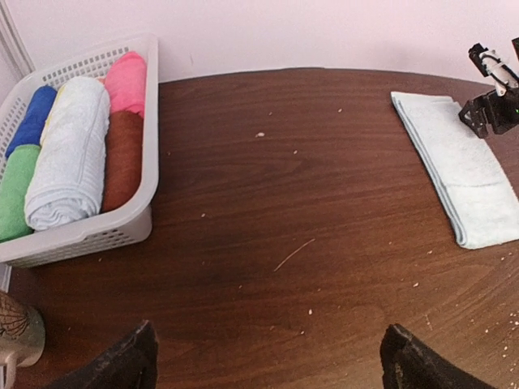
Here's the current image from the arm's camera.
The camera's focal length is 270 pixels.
For a person standing where the camera is and facing the same way, which hand, left or right, is farther from the basket at (49, 245)? right
From the camera's own point of view, is the basket at (49, 245) toward its left or right? left
